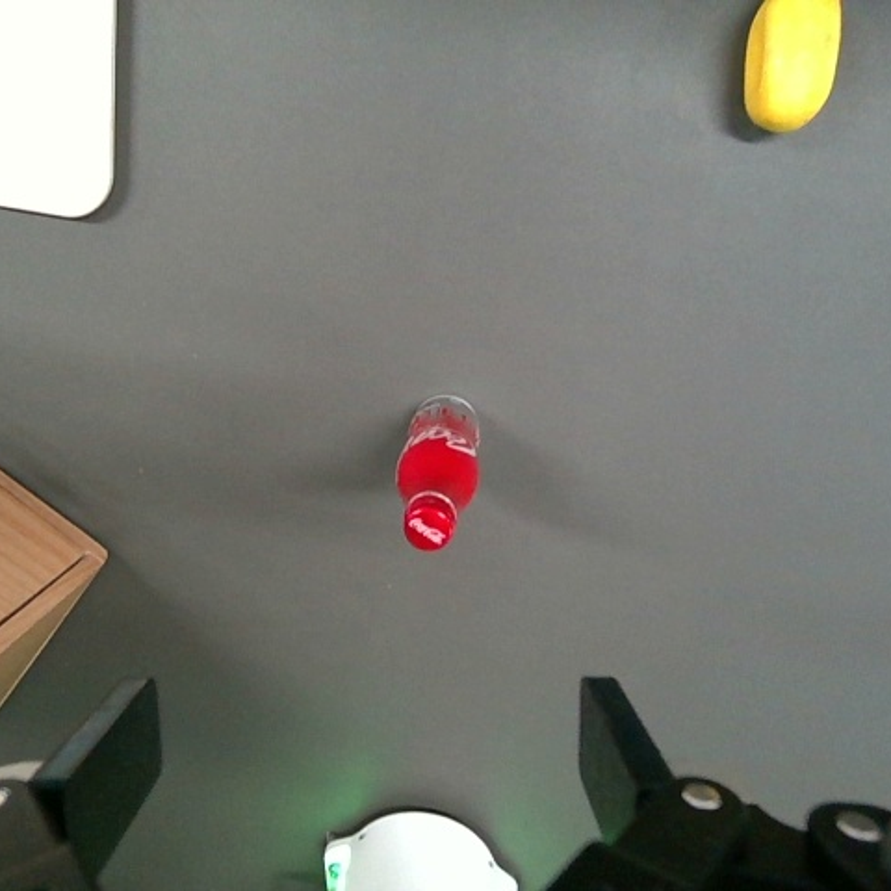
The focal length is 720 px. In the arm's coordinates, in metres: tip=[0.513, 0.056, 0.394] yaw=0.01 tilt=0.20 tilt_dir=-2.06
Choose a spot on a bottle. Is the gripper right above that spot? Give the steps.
Bottle: pixel (437, 464)
Spot straight below the gripper: (444, 358)
Gap right in the picture ≈ 0.002 m
Gap up in the picture ≈ -0.038 m
Picture right, in the arm's axes = (cos(yaw), sin(yaw)) = (cos(0.01), sin(0.01)) = (1.000, 0.010)
Picture up, in the arm's axes = (-sin(yaw), cos(yaw)) = (-0.010, 1.000)
Move = gap right × picture right + gap up × picture up = 0.002 × (1.000, 0.010) + (-0.038) × (-0.010, 1.000) = (0.002, -0.038) m
New position = tip + move = (0.513, 0.056) + (0.002, -0.038) = (0.515, 0.018) m
Length of the move = √(0.002² + (-0.038)²) = 0.038 m
Lined up (within 0.02 m)? 0.038 ≥ 0.02, so no
